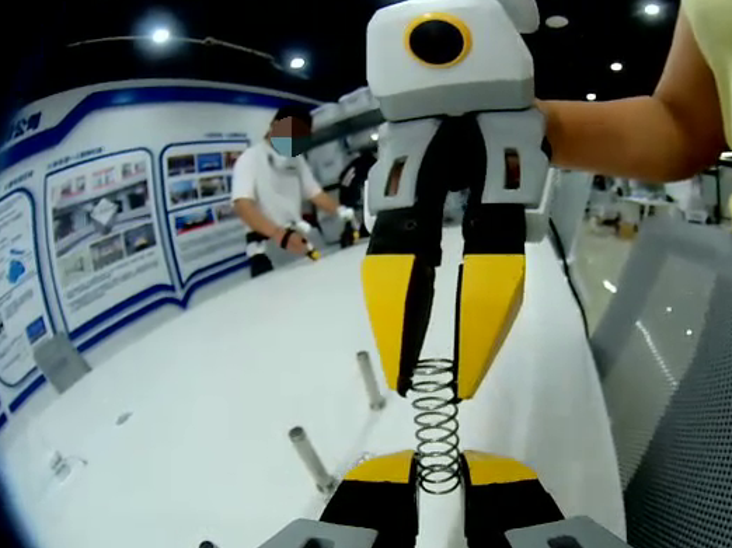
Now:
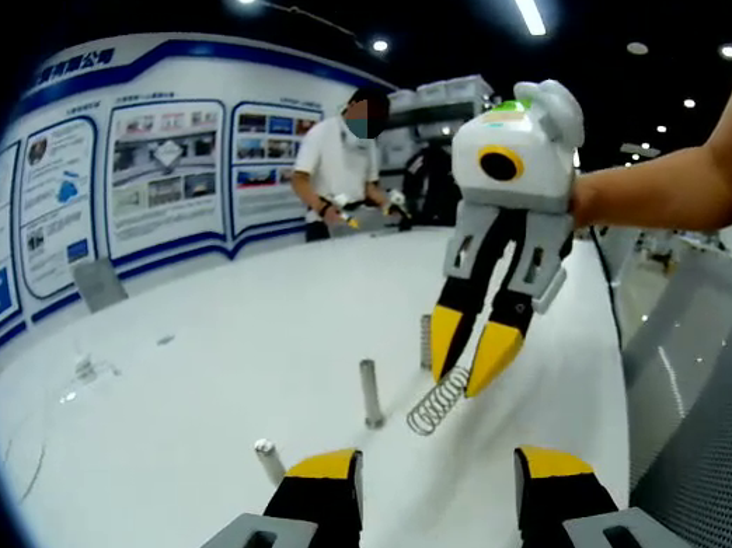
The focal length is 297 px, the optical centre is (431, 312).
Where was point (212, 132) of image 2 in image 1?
[143, 182]
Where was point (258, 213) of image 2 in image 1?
[201, 256]
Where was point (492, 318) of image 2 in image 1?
moved
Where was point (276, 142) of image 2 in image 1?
[208, 179]
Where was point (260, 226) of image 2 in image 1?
[205, 269]
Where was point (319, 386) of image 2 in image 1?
[267, 449]
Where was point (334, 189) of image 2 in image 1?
[273, 215]
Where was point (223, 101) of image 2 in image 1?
[149, 147]
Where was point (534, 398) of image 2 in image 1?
[503, 420]
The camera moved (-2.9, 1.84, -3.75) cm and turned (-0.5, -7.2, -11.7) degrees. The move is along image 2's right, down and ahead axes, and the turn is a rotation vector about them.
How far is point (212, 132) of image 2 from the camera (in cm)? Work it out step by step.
Match in image 1: (143, 182)
Lens distortion: too large to triangulate
Depth ≈ 139.9 cm
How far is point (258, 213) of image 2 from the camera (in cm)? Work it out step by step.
Match in image 1: (201, 256)
Lens distortion: too large to triangulate
Depth ≈ 199.5 cm
